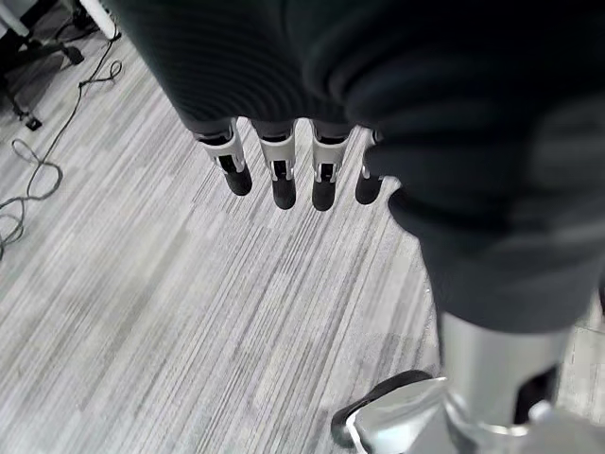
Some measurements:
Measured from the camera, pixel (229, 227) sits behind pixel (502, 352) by 0.552 metres.
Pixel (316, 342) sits 0.506 metres from the camera.
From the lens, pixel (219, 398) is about 0.512 metres away.
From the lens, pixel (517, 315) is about 0.061 metres away.
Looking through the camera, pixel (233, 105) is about 0.076 metres away.
